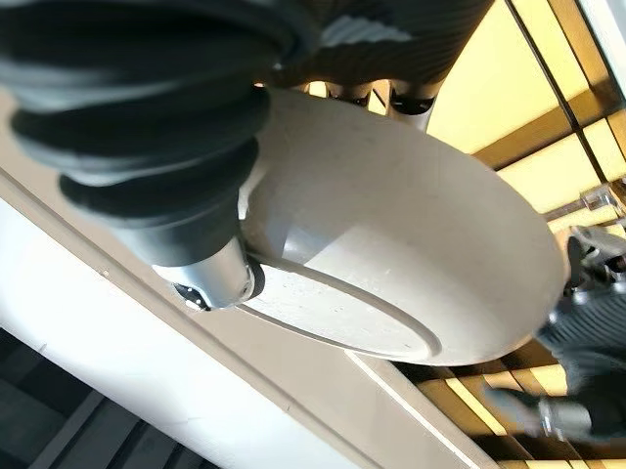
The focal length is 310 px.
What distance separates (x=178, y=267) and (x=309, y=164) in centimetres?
4.2

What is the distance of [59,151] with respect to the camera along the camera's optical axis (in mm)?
44

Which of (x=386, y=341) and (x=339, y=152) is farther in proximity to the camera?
(x=386, y=341)

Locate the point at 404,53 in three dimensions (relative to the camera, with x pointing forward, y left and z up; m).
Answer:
(0.074, -0.025, 0.047)

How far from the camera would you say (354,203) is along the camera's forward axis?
85 millimetres

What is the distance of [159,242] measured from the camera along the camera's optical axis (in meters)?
0.06

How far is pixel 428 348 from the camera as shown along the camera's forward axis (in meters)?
0.12

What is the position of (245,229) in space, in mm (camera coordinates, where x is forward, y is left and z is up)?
(89, 15, 6)

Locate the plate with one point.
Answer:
(411, 264)

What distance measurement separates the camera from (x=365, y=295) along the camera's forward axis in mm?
100

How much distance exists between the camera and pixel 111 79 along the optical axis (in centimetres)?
4.0

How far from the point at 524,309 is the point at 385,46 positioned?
0.09 m

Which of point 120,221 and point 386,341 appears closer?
point 120,221

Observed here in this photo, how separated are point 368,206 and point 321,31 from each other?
42 millimetres

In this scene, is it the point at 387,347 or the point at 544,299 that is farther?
the point at 387,347

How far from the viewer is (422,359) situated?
0.447ft

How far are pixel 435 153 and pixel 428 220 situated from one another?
0.058 ft

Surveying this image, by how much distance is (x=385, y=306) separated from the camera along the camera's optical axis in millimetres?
103
